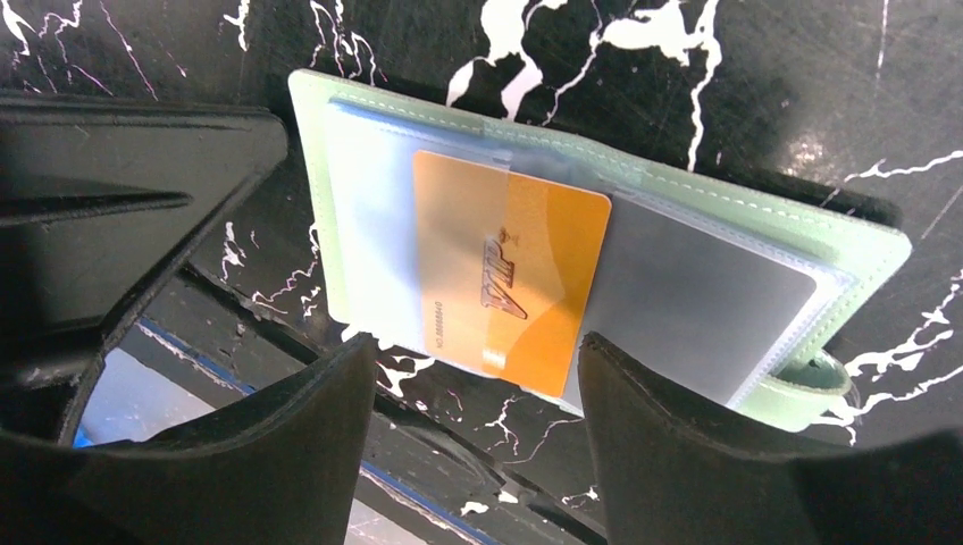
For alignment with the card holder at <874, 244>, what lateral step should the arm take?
Best guess: 9.0 cm right.
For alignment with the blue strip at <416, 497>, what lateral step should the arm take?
Best guess: 4.0 cm left.
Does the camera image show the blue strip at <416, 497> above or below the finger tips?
The blue strip at <416, 497> appears below the finger tips in the camera image.
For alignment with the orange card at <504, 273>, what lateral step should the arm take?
Best guess: 0.9 cm right.
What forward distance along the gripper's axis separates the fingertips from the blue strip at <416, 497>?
That'd be 1.2 cm.
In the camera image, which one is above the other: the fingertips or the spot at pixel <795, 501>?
In the camera image, the fingertips are above the spot at pixel <795, 501>.
